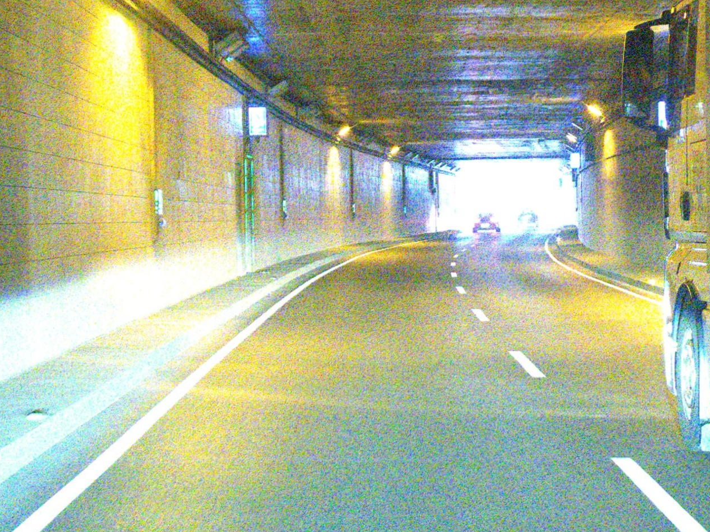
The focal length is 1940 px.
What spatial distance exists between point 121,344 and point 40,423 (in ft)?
22.0

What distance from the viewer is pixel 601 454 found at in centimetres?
1215

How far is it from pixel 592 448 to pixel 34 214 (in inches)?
212

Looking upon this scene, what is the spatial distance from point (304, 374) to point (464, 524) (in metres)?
8.31

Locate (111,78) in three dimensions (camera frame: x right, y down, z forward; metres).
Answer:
(-2.47, -1.89, 19.62)

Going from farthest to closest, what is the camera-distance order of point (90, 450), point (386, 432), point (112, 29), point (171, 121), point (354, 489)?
point (171, 121), point (112, 29), point (386, 432), point (90, 450), point (354, 489)

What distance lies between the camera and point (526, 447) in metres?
12.3

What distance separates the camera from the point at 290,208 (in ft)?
154

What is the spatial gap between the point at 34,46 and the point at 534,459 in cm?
598

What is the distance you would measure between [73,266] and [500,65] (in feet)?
85.6

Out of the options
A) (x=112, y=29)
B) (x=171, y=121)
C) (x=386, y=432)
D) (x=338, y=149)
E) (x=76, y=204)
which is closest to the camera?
(x=386, y=432)

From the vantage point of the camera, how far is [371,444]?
41.0 ft

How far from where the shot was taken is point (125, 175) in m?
20.7

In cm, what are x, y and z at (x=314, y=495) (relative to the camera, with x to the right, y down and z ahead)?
(-22, 121, 1028)

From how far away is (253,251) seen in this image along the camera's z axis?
37.2 metres

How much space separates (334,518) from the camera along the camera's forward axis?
9.53 m

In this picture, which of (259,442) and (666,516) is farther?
(259,442)

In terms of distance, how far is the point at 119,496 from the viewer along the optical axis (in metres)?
10.2

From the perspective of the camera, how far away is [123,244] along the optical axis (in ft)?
66.9

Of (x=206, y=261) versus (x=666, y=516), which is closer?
(x=666, y=516)

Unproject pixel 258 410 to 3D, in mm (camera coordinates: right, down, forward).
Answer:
(-718, 1075, 14473)

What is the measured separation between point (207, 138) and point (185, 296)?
4.15 metres

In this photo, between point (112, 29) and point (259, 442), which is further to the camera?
point (112, 29)
